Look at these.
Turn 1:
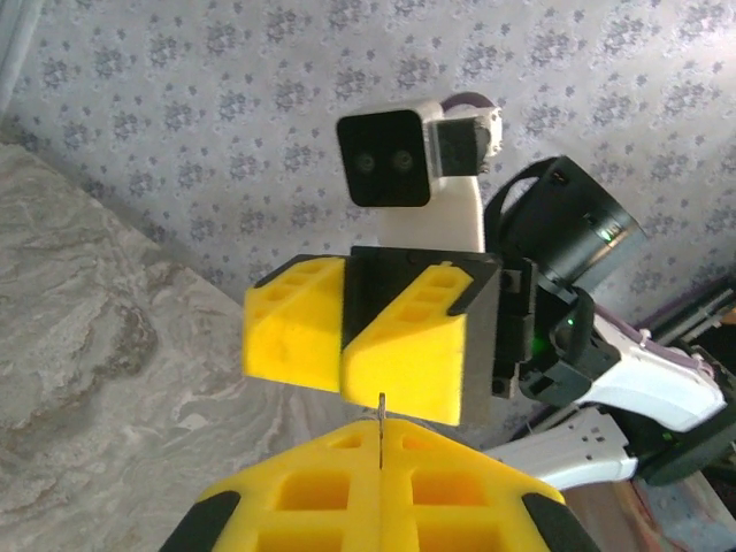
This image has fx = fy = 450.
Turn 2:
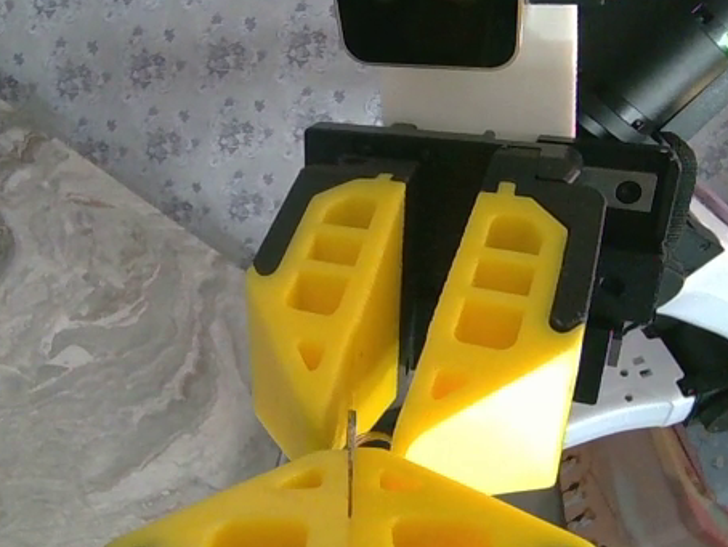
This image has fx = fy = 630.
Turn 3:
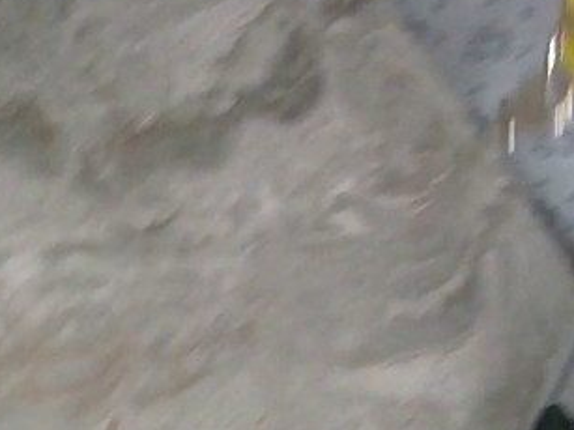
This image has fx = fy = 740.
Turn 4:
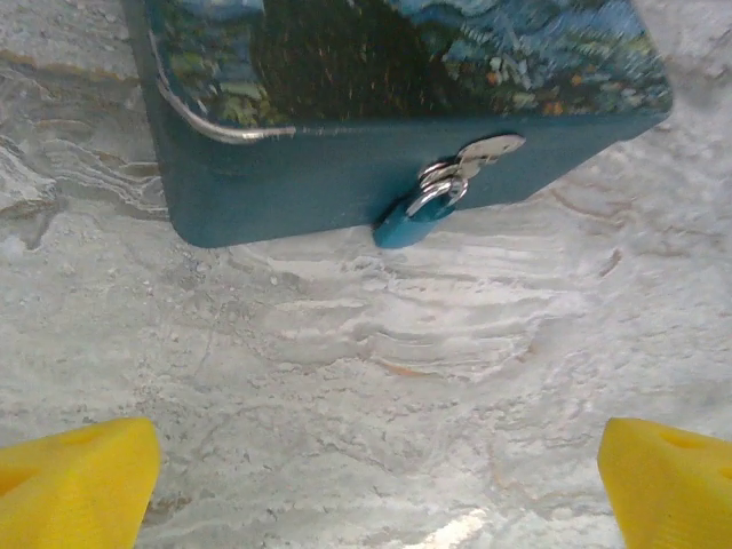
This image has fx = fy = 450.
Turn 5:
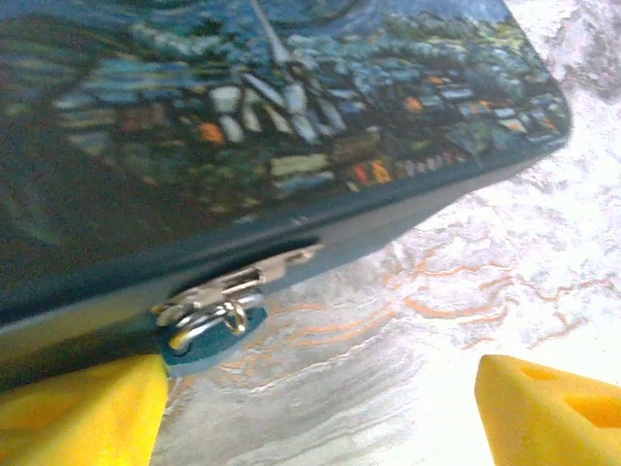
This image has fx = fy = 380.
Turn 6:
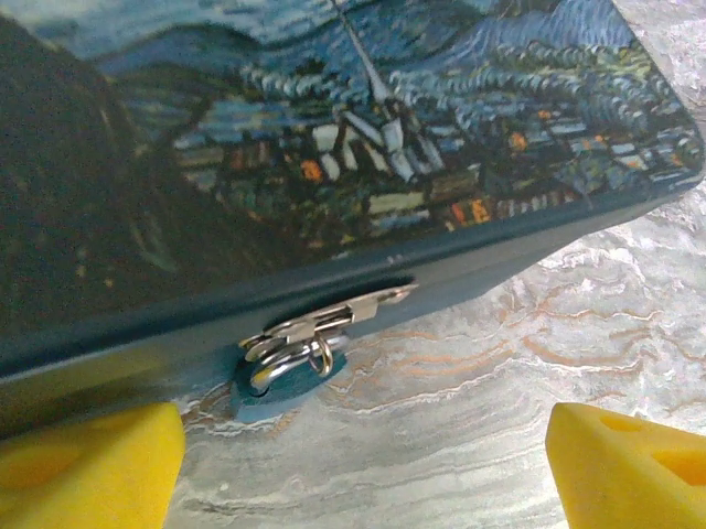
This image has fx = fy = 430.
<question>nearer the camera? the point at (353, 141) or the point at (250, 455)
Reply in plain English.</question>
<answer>In this photo, of the point at (353, 141) and the point at (250, 455), the one closer to the camera is the point at (353, 141).</answer>
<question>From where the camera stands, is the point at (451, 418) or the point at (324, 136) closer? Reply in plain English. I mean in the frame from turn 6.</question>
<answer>Of the point at (451, 418) and the point at (324, 136), the camera is closer to the point at (324, 136).</answer>
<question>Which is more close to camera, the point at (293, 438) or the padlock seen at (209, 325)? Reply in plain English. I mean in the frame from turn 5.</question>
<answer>Comparing the point at (293, 438) and the padlock seen at (209, 325), the smaller distance from the camera belongs to the padlock seen at (209, 325).</answer>
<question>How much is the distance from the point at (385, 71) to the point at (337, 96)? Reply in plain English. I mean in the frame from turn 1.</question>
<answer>As the crow flies, the point at (385, 71) to the point at (337, 96) is 0.074 m.</answer>
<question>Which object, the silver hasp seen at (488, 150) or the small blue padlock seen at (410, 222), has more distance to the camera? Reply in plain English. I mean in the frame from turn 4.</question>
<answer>Comparing the silver hasp seen at (488, 150) with the small blue padlock seen at (410, 222), the object at greater depth is the small blue padlock.</answer>
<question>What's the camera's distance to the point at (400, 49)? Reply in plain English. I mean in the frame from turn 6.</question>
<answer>The camera is separated from the point at (400, 49) by 0.071 m.</answer>
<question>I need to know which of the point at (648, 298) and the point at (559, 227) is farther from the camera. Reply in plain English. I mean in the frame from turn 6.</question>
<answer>Between the point at (648, 298) and the point at (559, 227), the one lying at greater depth is the point at (648, 298).</answer>
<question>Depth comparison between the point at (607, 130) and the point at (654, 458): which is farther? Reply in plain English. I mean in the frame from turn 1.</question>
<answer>Of the two, the point at (607, 130) and the point at (654, 458), the farther is the point at (607, 130).</answer>
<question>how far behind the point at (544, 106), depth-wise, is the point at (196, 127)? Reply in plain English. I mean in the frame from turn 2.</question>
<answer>The depth of the point at (196, 127) minus the depth of the point at (544, 106) comes out to 0.530 m.</answer>
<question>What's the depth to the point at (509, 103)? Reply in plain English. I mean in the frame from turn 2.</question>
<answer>By my estimate, the point at (509, 103) is 0.161 m from the camera.</answer>
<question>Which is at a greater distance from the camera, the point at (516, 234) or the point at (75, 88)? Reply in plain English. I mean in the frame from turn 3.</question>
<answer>From the camera's viewpoint, the farther of the point at (516, 234) and the point at (75, 88) is the point at (516, 234).</answer>
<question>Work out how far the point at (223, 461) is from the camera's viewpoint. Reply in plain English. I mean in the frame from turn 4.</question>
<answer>The point at (223, 461) has a depth from the camera of 0.138 m.</answer>
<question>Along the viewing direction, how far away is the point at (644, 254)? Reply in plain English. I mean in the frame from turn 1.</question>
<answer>From the lens, the point at (644, 254) is about 0.669 m away.</answer>
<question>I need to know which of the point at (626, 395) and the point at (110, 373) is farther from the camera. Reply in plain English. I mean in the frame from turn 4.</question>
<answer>Of the point at (626, 395) and the point at (110, 373), the camera is farther from the point at (626, 395).</answer>
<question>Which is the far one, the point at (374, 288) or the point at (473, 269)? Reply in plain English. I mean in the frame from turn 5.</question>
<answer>Looking at the point at (374, 288) and the point at (473, 269), the one further back is the point at (473, 269).</answer>
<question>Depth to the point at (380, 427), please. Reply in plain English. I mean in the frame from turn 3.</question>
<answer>The range from the camera to the point at (380, 427) is 0.454 m.</answer>
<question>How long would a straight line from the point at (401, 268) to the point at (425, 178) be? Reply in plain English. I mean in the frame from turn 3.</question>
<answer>The point at (401, 268) and the point at (425, 178) sit about 0.102 m from each other.</answer>
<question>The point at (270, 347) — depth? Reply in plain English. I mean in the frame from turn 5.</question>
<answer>The range from the camera to the point at (270, 347) is 0.114 m.</answer>
